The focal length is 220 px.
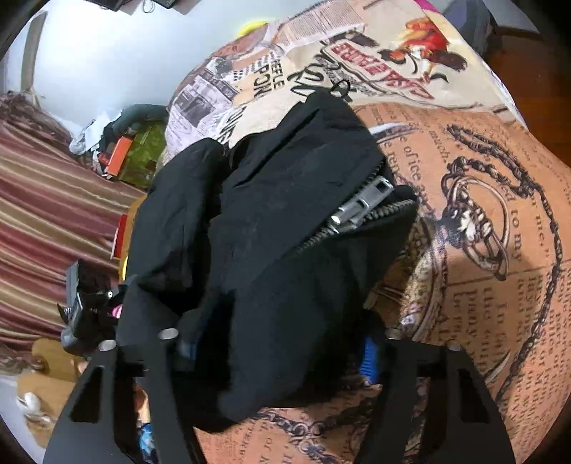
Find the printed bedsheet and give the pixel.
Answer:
(500, 221)

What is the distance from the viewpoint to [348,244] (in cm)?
8.0

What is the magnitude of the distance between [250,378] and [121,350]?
0.05 metres

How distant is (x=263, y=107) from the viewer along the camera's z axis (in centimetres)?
25.3

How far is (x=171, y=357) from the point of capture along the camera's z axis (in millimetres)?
64

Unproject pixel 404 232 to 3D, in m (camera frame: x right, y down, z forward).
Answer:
(0.054, -0.002, 0.085)

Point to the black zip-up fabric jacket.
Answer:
[271,257]

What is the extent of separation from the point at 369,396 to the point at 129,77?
6.008 feet

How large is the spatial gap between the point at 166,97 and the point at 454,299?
1.79 m

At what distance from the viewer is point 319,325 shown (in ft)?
0.23

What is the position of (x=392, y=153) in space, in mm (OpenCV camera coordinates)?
(67, -50, 112)

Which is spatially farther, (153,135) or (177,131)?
(153,135)

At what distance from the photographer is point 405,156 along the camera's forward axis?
10.6 cm

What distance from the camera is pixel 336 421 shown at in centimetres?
8.6

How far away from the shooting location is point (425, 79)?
182 millimetres

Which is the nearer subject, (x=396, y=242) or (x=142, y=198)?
(x=396, y=242)

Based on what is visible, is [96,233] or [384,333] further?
[96,233]

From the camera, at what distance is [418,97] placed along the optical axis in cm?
16.6

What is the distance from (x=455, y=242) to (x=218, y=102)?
1.728 ft
